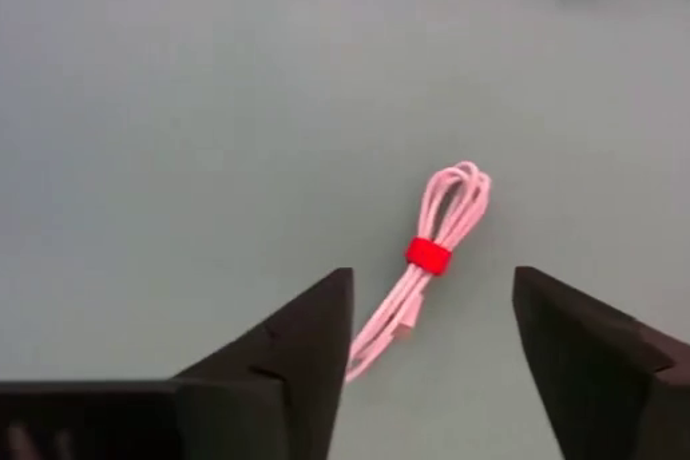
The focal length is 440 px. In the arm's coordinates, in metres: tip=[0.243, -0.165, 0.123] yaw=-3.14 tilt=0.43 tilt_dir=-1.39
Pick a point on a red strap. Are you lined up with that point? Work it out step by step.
Red strap: pixel (427, 254)
Going straight down, the gripper lands at: (441, 269)
Error right in the image ≈ -0.007 m
Error up in the image ≈ 0.007 m
Image right, in the arm's axes = (cos(yaw), sin(yaw)) = (cos(-3.14), sin(-3.14)) = (-1.000, -0.002)
Image up, in the arm's axes = (-sin(yaw), cos(yaw)) = (0.002, -1.000)
Move = error right * image right + error up * image up = -0.007 * (-1.000, -0.002) + 0.007 * (0.002, -1.000) = (0.007, -0.007) m
New position = tip + move = (0.243, -0.165) + (0.007, -0.007) = (0.250, -0.172) m
Length of the move = sqrt(0.007^2 + (-0.007)^2) = 0.010 m
Lined up (within 0.02 m)? 0.010 < 0.02, so yes
